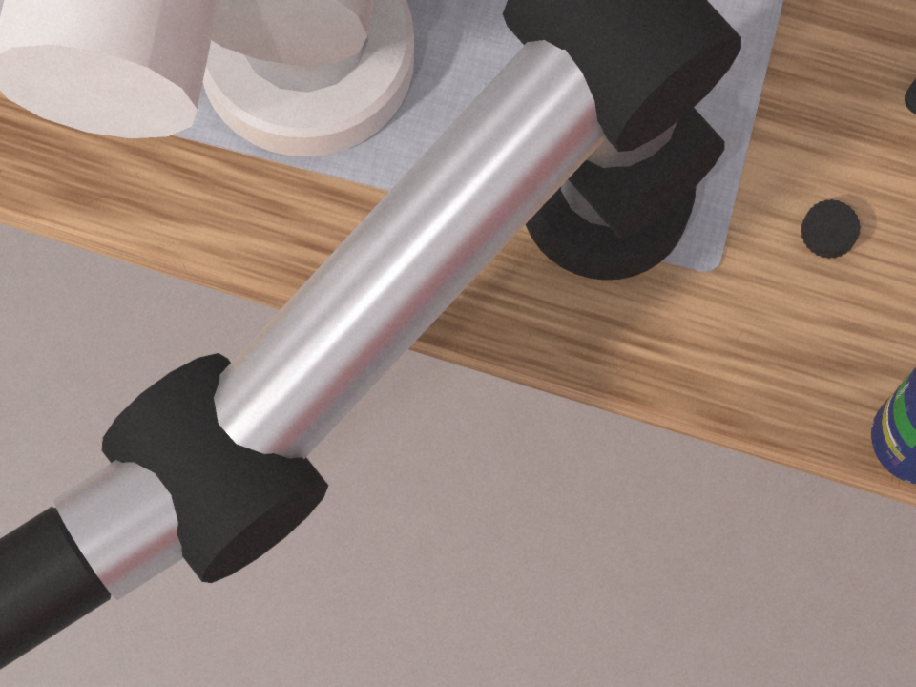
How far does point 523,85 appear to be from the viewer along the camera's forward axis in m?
0.82

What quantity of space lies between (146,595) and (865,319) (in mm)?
953

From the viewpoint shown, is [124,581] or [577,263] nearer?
[124,581]

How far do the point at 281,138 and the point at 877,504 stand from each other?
0.98 m

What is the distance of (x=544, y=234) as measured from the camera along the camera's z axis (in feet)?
3.39

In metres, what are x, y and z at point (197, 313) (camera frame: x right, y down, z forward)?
(-0.263, -0.030, 1.893)

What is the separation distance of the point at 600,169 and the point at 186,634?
0.98 m

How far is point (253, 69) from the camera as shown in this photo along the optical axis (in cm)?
105.3

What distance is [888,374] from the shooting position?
3.438ft

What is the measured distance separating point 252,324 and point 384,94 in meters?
0.86

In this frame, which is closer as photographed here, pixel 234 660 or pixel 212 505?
pixel 212 505

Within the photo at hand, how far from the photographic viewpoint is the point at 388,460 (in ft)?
6.08

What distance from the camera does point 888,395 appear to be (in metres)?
1.04

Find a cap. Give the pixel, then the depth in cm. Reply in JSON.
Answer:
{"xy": [830, 229], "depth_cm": 106.1}

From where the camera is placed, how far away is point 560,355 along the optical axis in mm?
1048

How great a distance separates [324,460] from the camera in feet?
6.07

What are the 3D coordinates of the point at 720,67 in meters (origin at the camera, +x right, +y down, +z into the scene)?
(0.118, -0.124, 0.842)

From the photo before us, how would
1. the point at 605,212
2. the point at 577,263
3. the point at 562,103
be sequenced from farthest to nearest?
the point at 577,263
the point at 605,212
the point at 562,103
